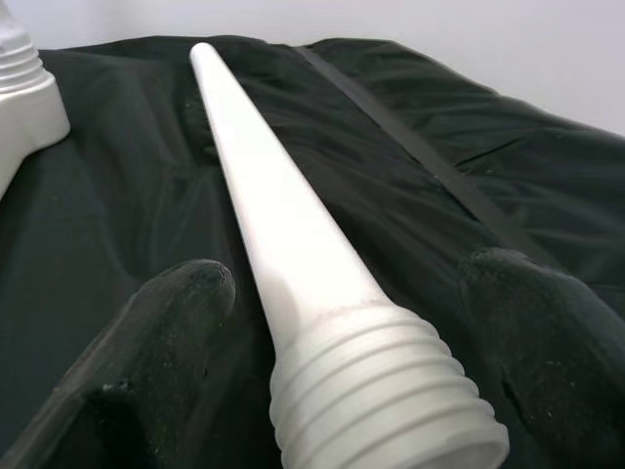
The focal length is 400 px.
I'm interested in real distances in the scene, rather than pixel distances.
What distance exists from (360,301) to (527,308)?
0.046m

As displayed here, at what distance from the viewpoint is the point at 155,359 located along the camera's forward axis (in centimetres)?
6.3

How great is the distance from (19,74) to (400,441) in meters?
0.279

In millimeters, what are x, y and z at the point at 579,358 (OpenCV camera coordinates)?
(43, 20, 62)

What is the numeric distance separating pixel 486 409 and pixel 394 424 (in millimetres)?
23

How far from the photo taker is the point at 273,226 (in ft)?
0.481

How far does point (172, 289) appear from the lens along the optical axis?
7.7 cm

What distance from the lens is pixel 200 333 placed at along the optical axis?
0.081 m

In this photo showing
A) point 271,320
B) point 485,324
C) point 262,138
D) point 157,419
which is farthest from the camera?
point 262,138

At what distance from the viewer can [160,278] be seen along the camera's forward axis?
3.29 inches

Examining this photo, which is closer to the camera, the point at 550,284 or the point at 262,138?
the point at 550,284

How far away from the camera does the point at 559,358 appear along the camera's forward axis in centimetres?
6.5

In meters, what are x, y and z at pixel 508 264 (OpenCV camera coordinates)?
(0.042, 0.007, 0.084)

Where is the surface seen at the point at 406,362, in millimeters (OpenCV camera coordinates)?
(21, 29, 87)

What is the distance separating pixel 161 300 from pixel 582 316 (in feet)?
0.242

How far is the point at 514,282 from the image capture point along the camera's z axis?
0.079m

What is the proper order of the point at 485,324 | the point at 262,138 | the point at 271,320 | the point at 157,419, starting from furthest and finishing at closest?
the point at 262,138, the point at 271,320, the point at 485,324, the point at 157,419

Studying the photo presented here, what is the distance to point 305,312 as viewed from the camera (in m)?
0.114

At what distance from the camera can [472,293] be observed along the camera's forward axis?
0.308 feet

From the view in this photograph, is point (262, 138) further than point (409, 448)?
Yes

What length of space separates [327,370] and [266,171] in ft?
0.339
